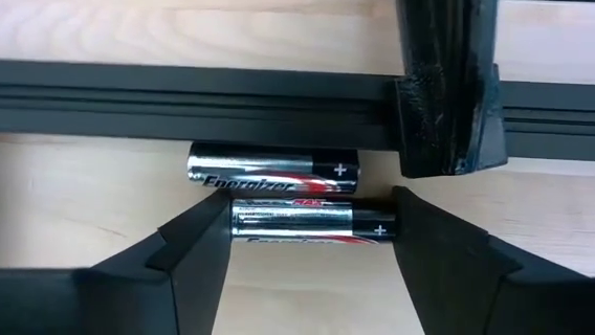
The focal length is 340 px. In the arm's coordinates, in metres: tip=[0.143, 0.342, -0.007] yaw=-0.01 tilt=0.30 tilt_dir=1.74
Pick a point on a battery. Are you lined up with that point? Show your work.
Battery: pixel (226, 166)
Going straight down, the gripper lands at: (313, 208)
Error right in the picture: about -0.022 m
Error up in the picture: about 0.016 m
Picture right, in the arm's axes = (cos(yaw), sin(yaw)) = (cos(-0.01), sin(-0.01)) = (1.000, -0.010)
Picture up, in the arm's axes = (-sin(yaw), cos(yaw)) = (0.010, 1.000)
Move = error right * picture right + error up * picture up = -0.022 * (1.000, -0.010) + 0.016 * (0.010, 1.000) = (-0.022, 0.016) m
New position = tip + move = (0.143, 0.342) + (-0.022, 0.016) = (0.121, 0.358) m
Length of the move = sqrt((-0.022)^2 + 0.016^2) = 0.027 m
Lined up (within 0.02 m)? 0.027 >= 0.02, so no
